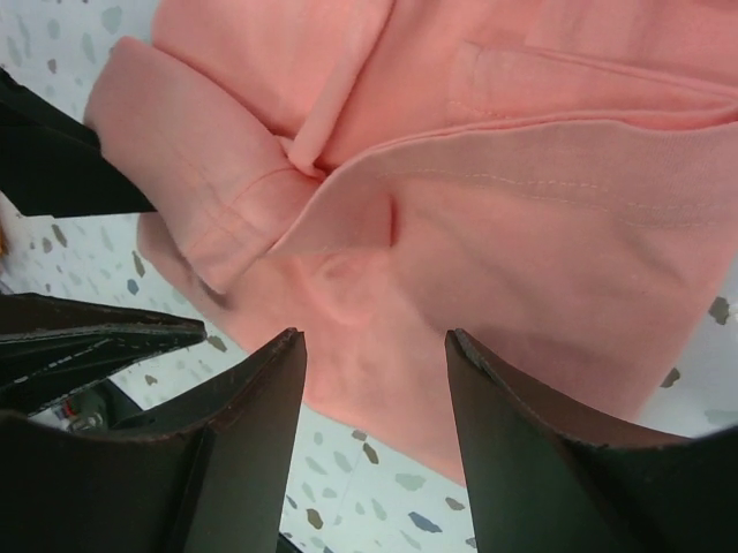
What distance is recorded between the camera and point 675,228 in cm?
11.5

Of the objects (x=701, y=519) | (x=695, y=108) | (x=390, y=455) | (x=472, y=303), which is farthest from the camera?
(x=390, y=455)

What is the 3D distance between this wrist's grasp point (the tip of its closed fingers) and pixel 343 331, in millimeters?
51

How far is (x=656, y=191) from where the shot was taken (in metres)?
0.11

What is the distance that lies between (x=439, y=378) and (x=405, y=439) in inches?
1.35

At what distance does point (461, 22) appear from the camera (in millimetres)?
142

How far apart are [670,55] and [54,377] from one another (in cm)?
22.3

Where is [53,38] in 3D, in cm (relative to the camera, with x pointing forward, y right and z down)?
(27.0, -19.6, -14.8)

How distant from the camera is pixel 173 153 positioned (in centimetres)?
17.5

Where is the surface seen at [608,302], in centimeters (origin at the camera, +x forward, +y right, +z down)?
(13.3, 6.8, 0.6)

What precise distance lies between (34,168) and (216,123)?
0.268 ft

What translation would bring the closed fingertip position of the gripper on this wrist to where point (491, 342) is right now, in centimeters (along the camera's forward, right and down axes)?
(0.7, 4.0, 0.2)

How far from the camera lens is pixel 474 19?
140 millimetres

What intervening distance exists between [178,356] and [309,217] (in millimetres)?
231

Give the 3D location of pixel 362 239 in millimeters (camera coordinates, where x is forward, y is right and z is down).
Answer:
(169, -6, -17)

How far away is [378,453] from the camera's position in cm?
24.7

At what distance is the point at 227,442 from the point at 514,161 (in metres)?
0.10

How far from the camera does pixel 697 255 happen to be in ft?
0.38

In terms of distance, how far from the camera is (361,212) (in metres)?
0.16

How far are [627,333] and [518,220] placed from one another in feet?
0.15

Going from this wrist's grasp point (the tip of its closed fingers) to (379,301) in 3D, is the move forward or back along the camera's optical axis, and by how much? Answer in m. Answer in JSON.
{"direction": "forward", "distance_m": 0.034}

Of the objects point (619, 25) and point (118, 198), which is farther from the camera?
point (118, 198)

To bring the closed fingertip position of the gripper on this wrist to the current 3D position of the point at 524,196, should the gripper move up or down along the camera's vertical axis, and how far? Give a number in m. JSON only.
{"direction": "up", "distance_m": 0.044}

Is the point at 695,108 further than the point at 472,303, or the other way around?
the point at 472,303

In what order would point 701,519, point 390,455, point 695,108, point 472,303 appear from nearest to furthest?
point 701,519 < point 695,108 < point 472,303 < point 390,455

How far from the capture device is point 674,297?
12.4cm

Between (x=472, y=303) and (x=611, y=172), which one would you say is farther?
(x=472, y=303)
